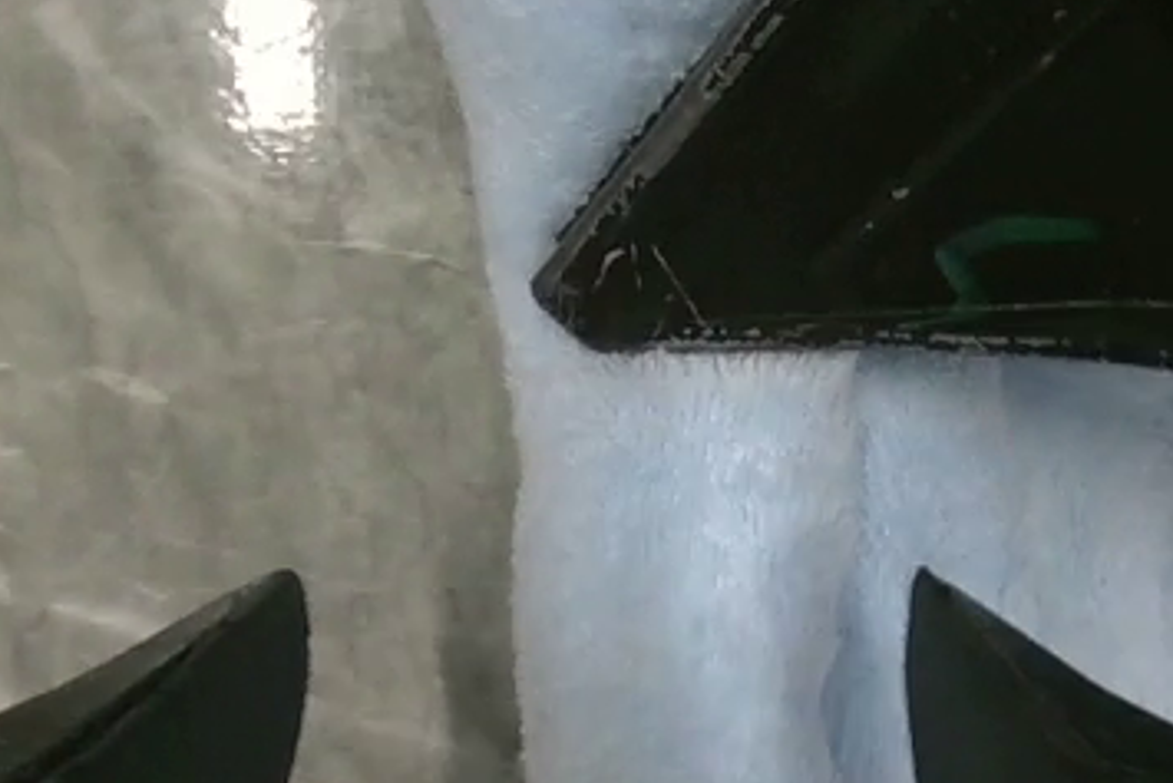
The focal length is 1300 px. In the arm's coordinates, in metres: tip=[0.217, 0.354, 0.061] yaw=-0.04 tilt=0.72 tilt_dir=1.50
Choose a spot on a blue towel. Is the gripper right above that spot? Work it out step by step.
Blue towel: at (698, 754)
Where the gripper would land: (600, 583)
Offset right in the image ≈ 0.012 m
Offset up in the image ≈ -0.021 m
Image right, in the arm's axes = (cos(yaw), sin(yaw)) = (cos(-0.04), sin(-0.04)) = (0.999, -0.040)
Image up, in the arm's axes = (-sin(yaw), cos(yaw)) = (0.040, 0.999)
Move = offset right × image right + offset up × image up = 0.012 × (0.999, -0.040) + (-0.021) × (0.040, 0.999) = (0.011, -0.021) m
Target = tip + move = (0.217, 0.354) + (0.011, -0.021) = (0.228, 0.333) m
Length of the move = √(0.011² + (-0.021)²) = 0.024 m
Lined up (within 0.02 m)? 0.024 ≥ 0.02, so no
